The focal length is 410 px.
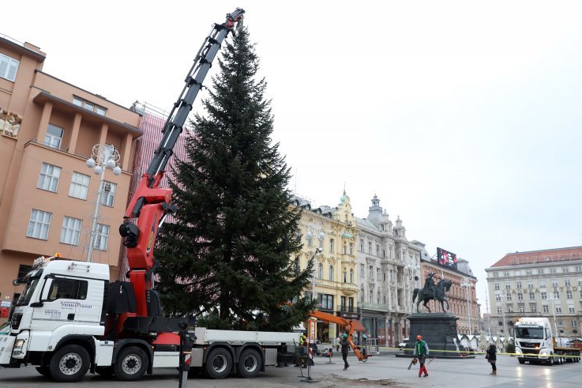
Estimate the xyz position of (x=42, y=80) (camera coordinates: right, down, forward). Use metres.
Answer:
(-18.29, -8.36, 30.05)

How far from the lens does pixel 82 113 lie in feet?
101

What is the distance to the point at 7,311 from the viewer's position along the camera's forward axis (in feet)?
77.5

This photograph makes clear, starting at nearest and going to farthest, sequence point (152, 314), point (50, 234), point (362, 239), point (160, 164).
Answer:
point (152, 314)
point (160, 164)
point (50, 234)
point (362, 239)

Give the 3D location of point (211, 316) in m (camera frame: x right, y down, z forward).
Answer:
(-3.34, 5.12, 17.09)

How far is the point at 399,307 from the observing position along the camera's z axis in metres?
67.8

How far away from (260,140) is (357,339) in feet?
143

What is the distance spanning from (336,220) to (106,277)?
150ft

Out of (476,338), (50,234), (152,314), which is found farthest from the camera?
(476,338)

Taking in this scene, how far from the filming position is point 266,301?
1616 centimetres

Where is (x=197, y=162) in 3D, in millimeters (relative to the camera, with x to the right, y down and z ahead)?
(-4272, -1446, 18756)

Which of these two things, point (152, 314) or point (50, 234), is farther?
point (50, 234)

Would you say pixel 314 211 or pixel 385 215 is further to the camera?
pixel 385 215

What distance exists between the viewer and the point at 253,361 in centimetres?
1490

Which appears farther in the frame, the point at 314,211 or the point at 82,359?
the point at 314,211

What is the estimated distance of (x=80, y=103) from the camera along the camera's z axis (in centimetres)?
3204

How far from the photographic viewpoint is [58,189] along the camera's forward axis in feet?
95.2

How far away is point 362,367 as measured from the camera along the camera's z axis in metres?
22.2

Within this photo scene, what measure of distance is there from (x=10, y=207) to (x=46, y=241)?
322 centimetres

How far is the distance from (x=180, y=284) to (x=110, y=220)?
16988 mm

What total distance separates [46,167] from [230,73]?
16.7 meters

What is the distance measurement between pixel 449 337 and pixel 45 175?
3303 cm

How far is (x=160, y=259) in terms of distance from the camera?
1631cm
